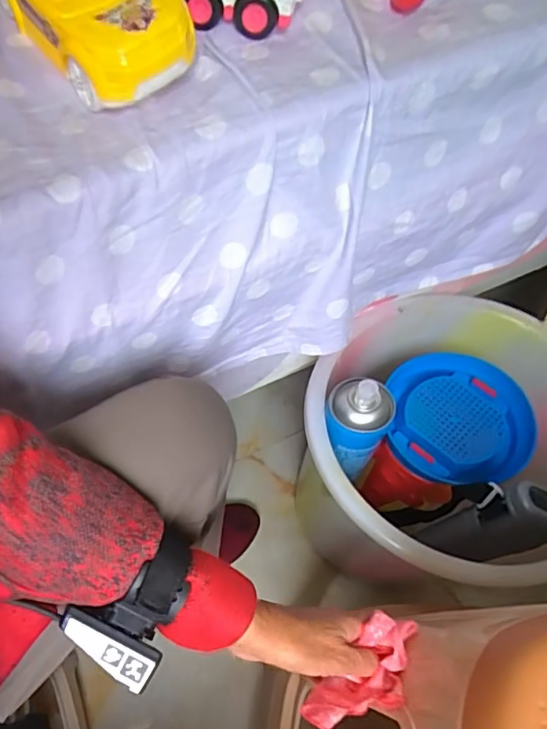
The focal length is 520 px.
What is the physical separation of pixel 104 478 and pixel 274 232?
0.248 metres

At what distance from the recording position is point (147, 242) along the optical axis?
0.383 meters

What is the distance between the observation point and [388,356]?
27.55 inches

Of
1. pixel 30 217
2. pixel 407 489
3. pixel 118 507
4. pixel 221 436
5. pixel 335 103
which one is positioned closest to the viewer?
pixel 118 507

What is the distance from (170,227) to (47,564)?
25.0 centimetres

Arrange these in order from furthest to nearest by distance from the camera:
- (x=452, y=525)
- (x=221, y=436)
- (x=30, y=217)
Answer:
1. (x=452, y=525)
2. (x=221, y=436)
3. (x=30, y=217)

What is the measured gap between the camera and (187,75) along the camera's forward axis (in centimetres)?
39.9

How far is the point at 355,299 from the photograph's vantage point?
0.566m

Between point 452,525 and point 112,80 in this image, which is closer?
point 112,80

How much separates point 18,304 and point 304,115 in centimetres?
24.2

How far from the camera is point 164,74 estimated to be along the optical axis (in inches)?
14.18

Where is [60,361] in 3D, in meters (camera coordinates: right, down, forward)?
(-0.175, 0.000, 0.394)

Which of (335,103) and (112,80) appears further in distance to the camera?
(335,103)

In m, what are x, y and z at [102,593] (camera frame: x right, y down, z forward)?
(-0.103, 0.138, 0.278)

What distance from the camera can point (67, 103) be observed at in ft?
1.221

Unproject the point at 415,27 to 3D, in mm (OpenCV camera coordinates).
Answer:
(93, -244, 467)

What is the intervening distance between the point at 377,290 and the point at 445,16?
213 mm

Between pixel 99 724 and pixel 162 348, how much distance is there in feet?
1.592

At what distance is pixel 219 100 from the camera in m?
0.388

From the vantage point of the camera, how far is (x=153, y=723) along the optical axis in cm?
56.2

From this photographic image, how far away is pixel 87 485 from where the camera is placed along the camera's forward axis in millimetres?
284

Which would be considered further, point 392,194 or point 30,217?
point 392,194

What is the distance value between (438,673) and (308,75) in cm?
42.4
